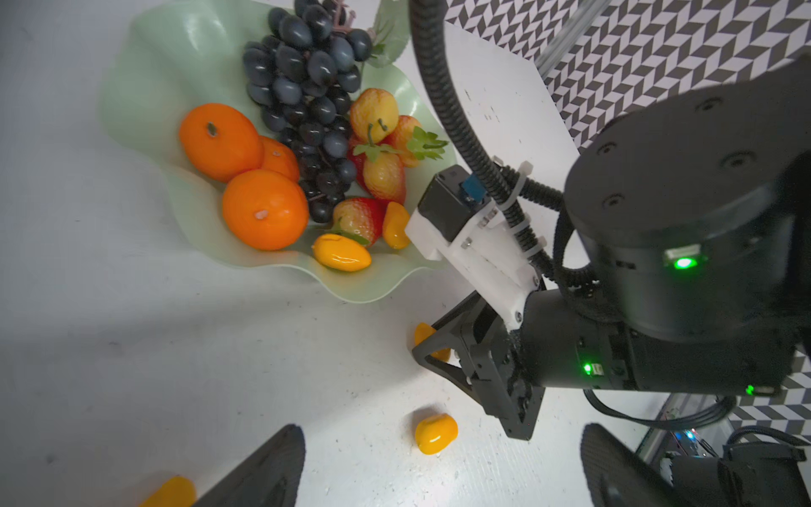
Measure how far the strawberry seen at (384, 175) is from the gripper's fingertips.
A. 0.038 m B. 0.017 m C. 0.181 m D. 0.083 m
C

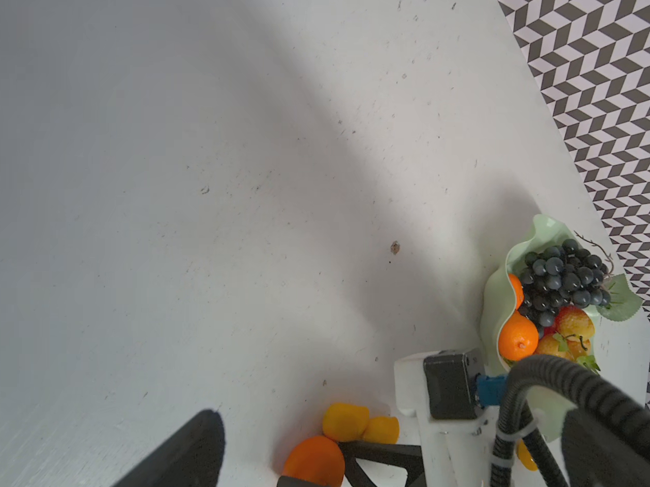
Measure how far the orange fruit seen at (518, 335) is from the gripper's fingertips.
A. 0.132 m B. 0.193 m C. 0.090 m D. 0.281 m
D

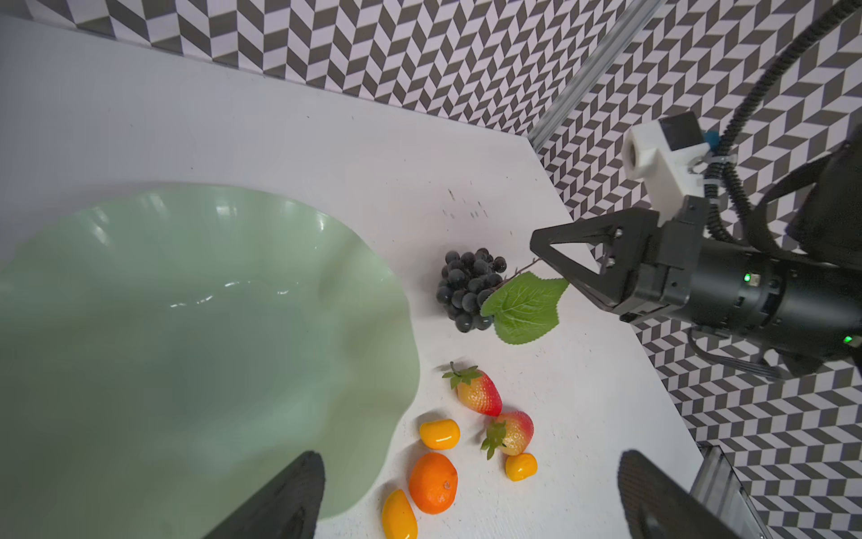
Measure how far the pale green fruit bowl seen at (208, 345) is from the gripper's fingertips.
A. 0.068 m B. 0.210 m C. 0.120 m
B

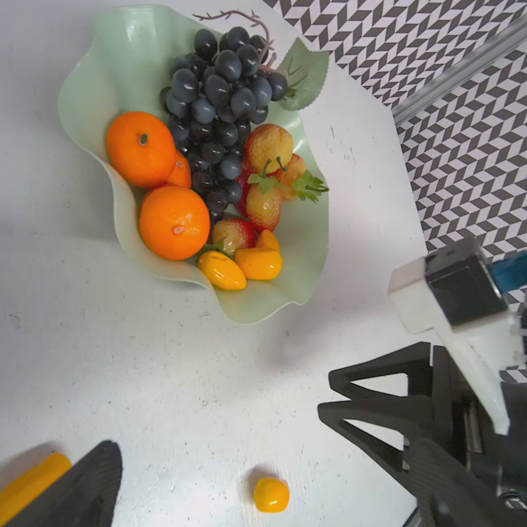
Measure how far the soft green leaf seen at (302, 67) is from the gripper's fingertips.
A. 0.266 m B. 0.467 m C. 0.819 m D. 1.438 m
A

